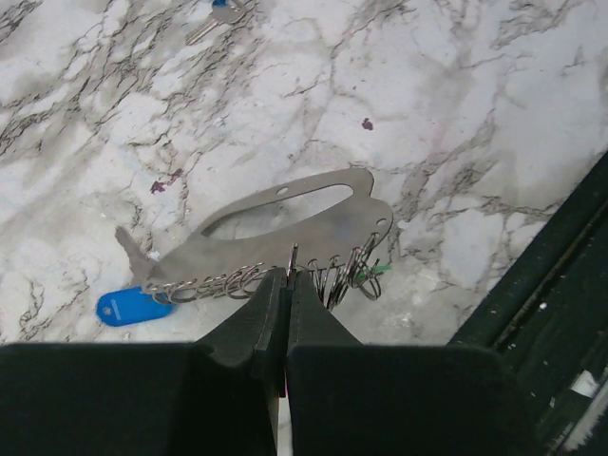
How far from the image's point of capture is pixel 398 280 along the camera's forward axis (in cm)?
24.7

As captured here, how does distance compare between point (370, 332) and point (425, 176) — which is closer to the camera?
point (370, 332)

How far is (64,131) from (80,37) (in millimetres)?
74

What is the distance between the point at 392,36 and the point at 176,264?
230 mm

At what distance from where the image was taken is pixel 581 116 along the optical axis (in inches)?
10.99

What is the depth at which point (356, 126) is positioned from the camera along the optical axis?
10.48 inches

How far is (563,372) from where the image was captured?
0.242m

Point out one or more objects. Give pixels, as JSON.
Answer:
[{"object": "keyring", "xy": [284, 224]}, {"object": "green key", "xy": [379, 270]}]

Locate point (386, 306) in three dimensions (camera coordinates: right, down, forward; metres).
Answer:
(0.052, 0.048, 0.243)

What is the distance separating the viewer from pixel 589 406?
23.7 centimetres

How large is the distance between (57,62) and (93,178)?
93mm

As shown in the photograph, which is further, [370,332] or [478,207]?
[478,207]

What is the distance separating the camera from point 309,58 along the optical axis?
0.275 meters

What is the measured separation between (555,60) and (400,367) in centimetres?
34.7

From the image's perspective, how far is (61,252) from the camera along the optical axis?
9.35 inches

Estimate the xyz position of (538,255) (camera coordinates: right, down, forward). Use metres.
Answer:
(0.161, 0.016, 0.257)

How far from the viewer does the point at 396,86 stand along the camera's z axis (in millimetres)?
274

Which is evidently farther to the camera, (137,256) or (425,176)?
(425,176)
